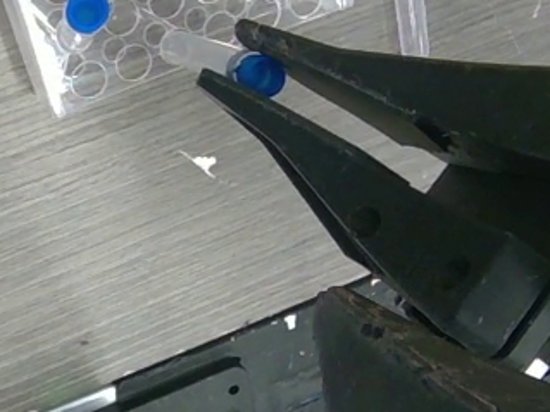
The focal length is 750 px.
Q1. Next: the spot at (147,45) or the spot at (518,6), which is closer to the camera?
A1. spot at (147,45)

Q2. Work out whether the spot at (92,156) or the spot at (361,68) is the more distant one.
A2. spot at (92,156)

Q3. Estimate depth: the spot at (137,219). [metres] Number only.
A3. 0.348

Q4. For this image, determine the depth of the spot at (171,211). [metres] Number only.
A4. 0.355

